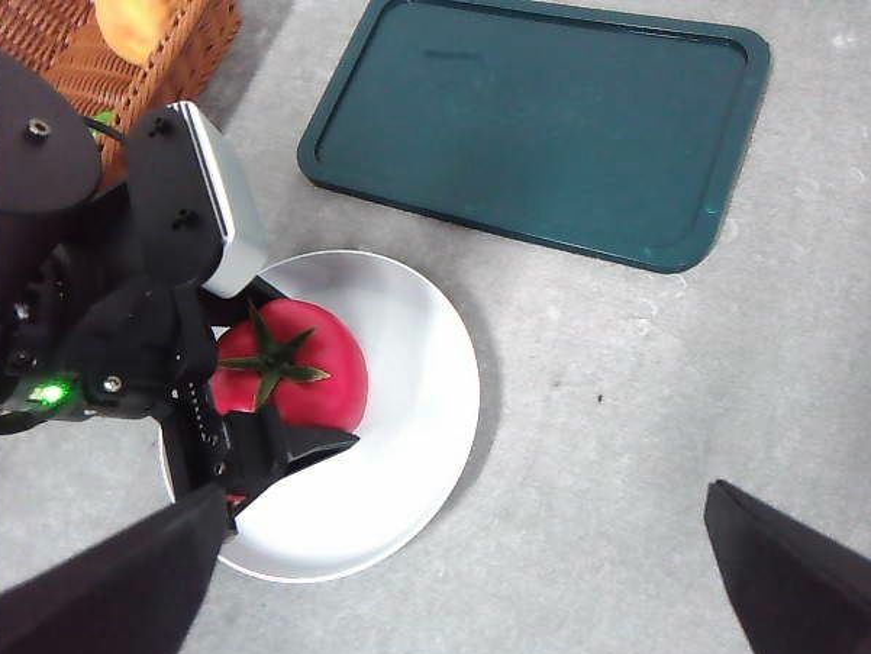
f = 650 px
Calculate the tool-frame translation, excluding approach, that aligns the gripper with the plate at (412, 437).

30 mm left, 104 mm down

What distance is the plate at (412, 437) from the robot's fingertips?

around 238 mm

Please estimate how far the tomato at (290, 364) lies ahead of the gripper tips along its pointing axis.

around 162 mm

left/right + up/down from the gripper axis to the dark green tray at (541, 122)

48 mm right, 54 mm up

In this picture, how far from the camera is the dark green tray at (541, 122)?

around 411 mm

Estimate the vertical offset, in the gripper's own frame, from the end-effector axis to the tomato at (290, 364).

40 mm down

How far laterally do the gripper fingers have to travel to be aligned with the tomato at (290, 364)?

78 mm left

